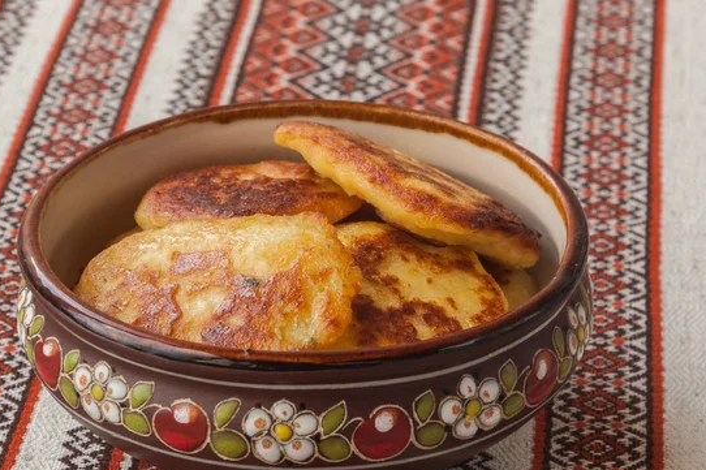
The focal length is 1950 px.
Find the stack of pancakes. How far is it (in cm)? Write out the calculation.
Pixel: (313, 250)
Opposite edges: (90, 262), (536, 242)
Size in pixels = sqrt((536 - 90)^2 + (262 - 242)^2) = 446 px
Physical size: about 14.4 cm
Depth = focal length * physical size / size in pixels = 1950 * 14.4 / 446 = 63.0 cm
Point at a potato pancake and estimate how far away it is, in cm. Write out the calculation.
Pixel: (231, 281)
Opposite edges: (80, 281), (358, 284)
Size in pixels = sqrt((358 - 80)^2 + (284 - 281)^2) = 278 px
Physical size: about 8.7 cm
Depth = focal length * physical size / size in pixels = 1950 * 8.7 / 278 = 61.0 cm
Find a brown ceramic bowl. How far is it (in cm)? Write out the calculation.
Pixel: (298, 391)
Opposite edges: (17, 313), (588, 332)
Size in pixels = sqrt((588 - 17)^2 + (332 - 313)^2) = 571 px
Physical size: about 17.6 cm
Depth = focal length * physical size / size in pixels = 1950 * 17.6 / 571 = 60.1 cm
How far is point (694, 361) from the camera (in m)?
0.720
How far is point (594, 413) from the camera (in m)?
0.689
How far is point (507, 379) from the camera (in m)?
0.602
